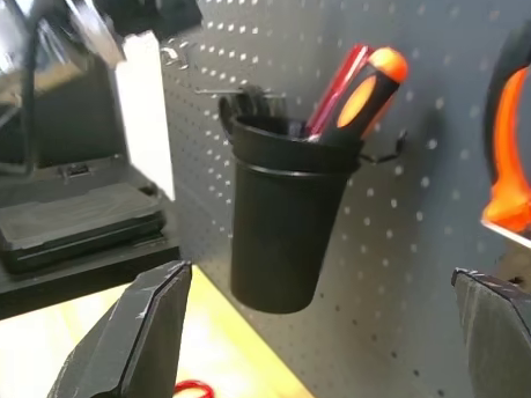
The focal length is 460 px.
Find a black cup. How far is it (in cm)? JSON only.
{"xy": [290, 179], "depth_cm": 26.2}
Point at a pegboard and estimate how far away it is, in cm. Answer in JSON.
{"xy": [376, 347], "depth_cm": 38.3}
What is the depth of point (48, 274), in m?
0.897
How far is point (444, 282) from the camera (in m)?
0.301
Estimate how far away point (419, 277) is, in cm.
31.9
